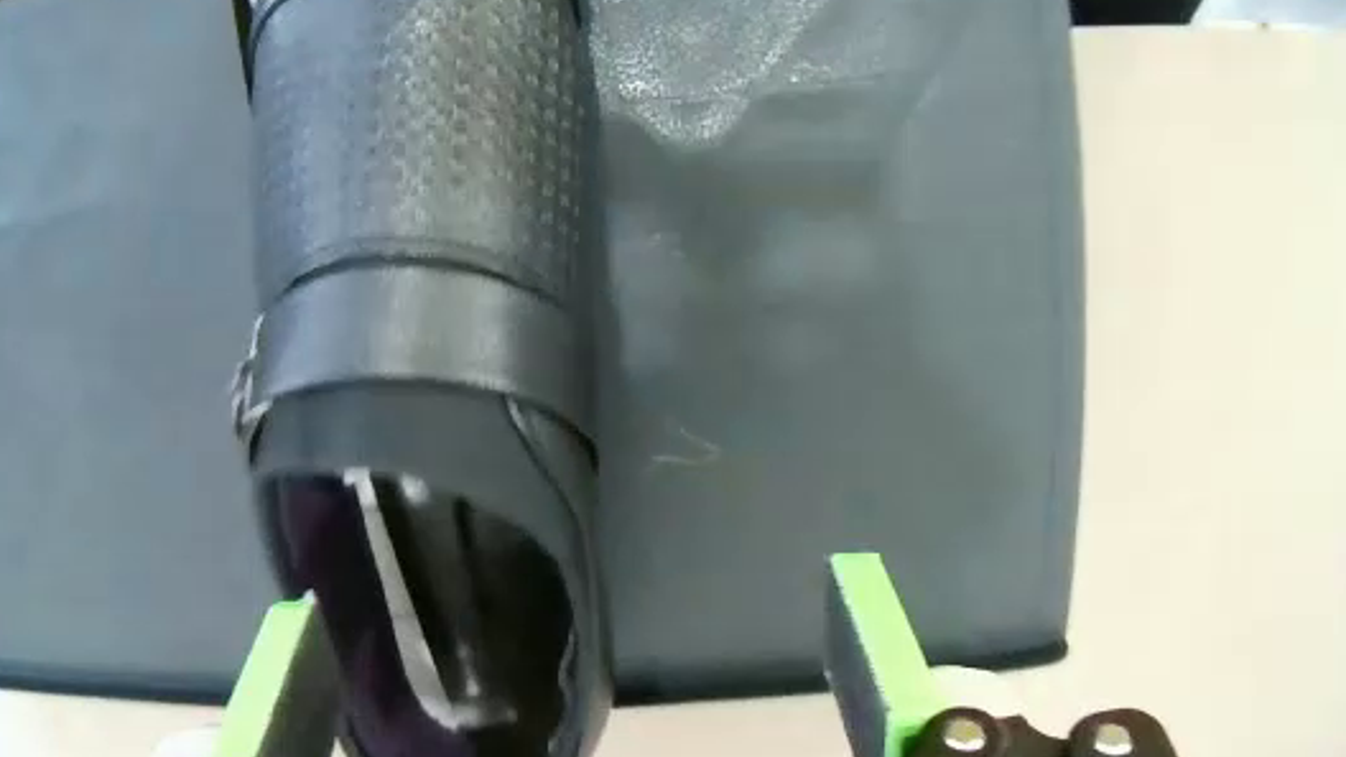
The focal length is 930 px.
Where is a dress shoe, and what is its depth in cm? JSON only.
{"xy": [419, 200], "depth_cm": 17.5}
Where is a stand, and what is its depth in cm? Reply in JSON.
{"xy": [842, 228], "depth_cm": 23.2}
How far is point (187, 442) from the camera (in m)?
0.276
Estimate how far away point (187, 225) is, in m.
0.256
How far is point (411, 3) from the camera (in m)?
0.186
